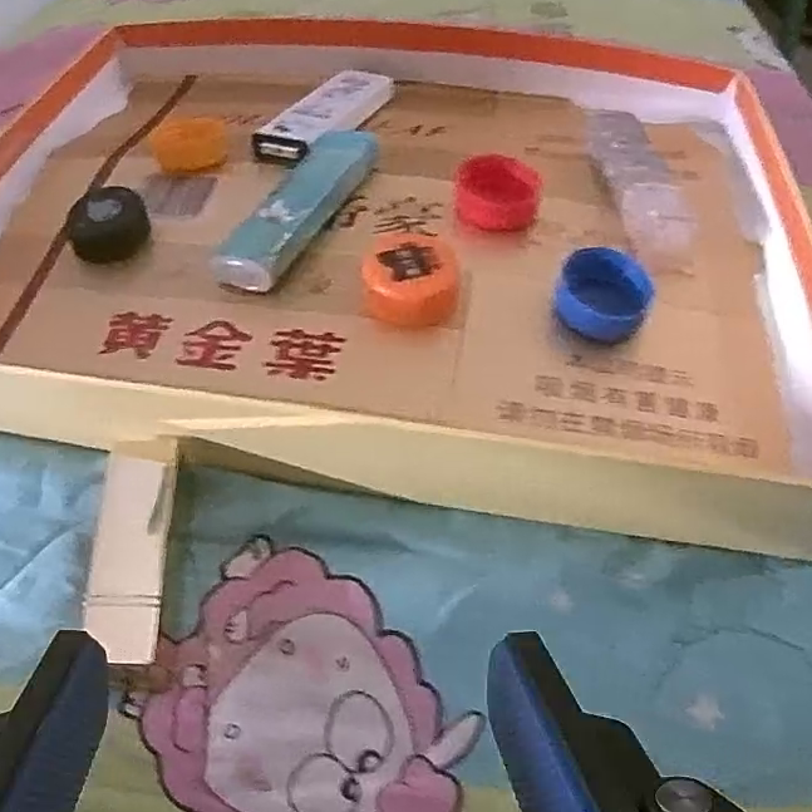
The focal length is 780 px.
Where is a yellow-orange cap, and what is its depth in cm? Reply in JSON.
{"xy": [191, 143], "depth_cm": 27.8}
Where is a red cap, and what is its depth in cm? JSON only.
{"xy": [497, 191], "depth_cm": 25.9}
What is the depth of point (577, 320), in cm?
21.7
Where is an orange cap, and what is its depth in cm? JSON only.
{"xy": [412, 279], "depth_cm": 22.4}
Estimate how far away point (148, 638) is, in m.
0.16
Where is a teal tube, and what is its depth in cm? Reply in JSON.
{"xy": [296, 211], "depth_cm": 24.6}
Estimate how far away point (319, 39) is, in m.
0.32
